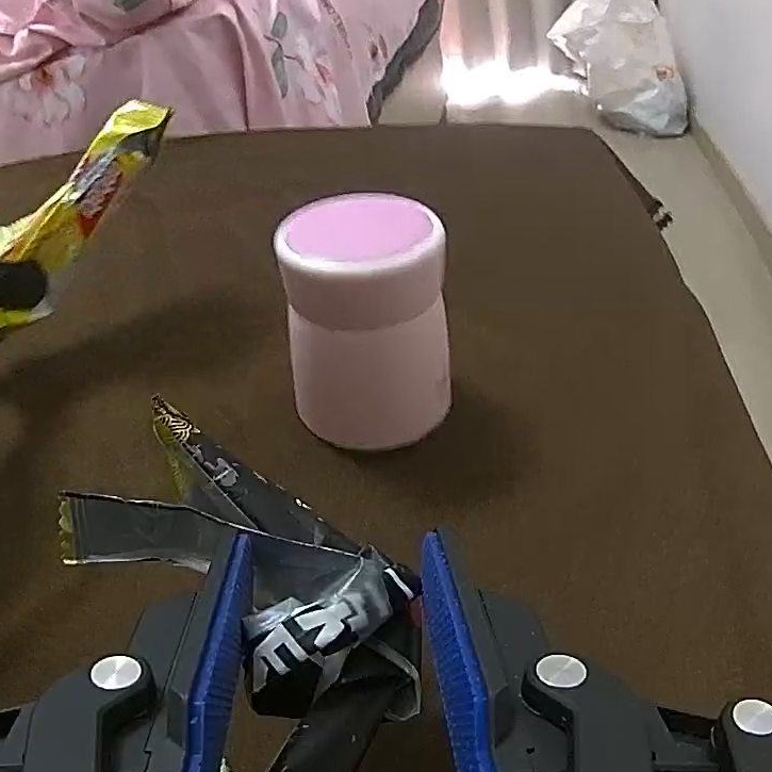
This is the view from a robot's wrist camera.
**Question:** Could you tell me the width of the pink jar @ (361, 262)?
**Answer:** 4.6 cm

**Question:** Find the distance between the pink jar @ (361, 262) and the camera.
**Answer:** 17.1 cm

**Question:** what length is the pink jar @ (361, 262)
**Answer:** 8.0 cm

